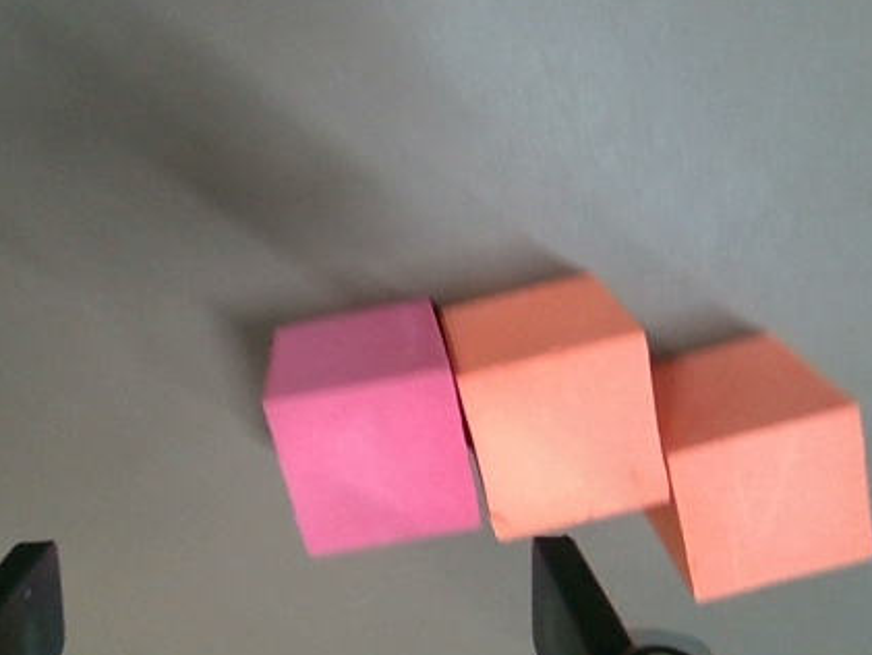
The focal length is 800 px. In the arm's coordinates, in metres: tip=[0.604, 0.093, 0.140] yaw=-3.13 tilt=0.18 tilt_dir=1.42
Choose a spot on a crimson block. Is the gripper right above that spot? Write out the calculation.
Crimson block: pixel (369, 428)
Going straight down, the gripper lands at: (329, 307)
Error right in the image ≈ 0.015 m
Error up in the image ≈ -0.020 m
Image right, in the arm's axes = (cos(yaw), sin(yaw)) = (cos(-3.13), sin(-3.13)) = (-1.000, -0.012)
Image up, in the arm's axes = (-sin(yaw), cos(yaw)) = (0.012, -1.000)
Move = error right · image right + error up · image up = 0.015 · (-1.000, -0.012) + (-0.020) · (0.012, -1.000) = (-0.015, 0.020) m
New position = tip + move = (0.604, 0.093) + (-0.015, 0.020) = (0.589, 0.113) m
Length of the move = √((-0.015)² + 0.020²) = 0.025 m
Lined up (within 0.02 m)? 0.025 ≥ 0.02, so no
